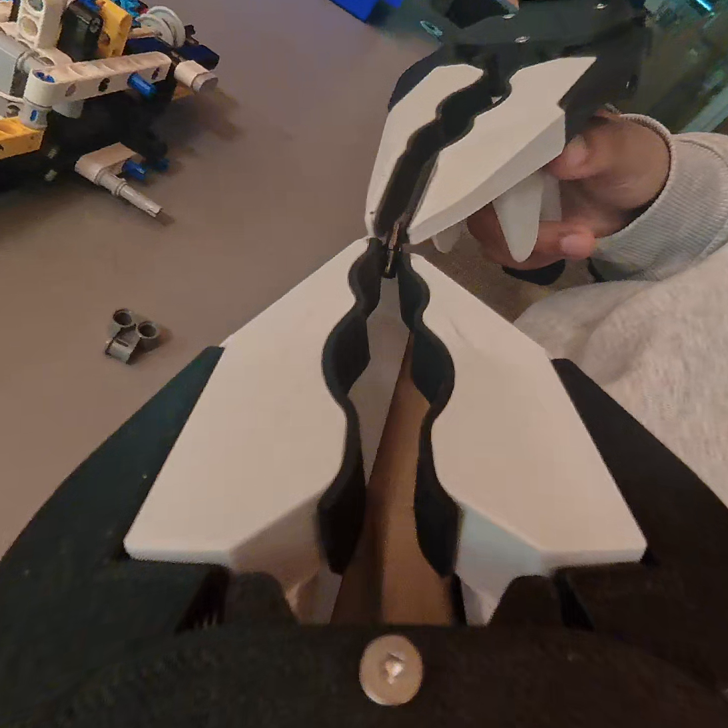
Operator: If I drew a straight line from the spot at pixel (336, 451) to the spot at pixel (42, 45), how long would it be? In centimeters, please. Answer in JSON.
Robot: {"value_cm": 17.0}
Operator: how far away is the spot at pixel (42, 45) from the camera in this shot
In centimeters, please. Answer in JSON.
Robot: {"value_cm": 16.4}
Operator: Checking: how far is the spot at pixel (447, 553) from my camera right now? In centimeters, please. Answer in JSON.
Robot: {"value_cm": 7.8}
